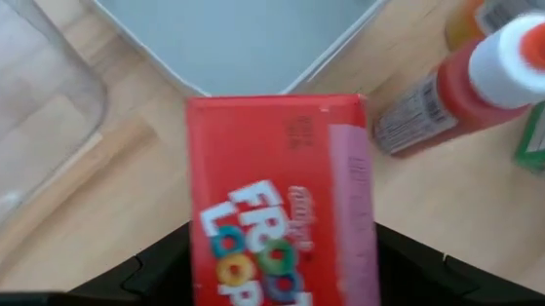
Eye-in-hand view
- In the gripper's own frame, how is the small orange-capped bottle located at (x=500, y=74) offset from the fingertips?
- It's 7.2 centimeters right, 5.2 centimeters up and 1.2 centimeters forward.
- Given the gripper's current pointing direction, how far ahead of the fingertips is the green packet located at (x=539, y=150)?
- Approximately 7.7 centimeters.
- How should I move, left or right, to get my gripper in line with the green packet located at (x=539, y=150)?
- The answer is right.
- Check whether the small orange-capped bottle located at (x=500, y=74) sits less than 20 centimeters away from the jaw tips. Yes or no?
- Yes
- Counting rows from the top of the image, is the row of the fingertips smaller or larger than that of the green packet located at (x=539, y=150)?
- The row number is larger for the fingertips.
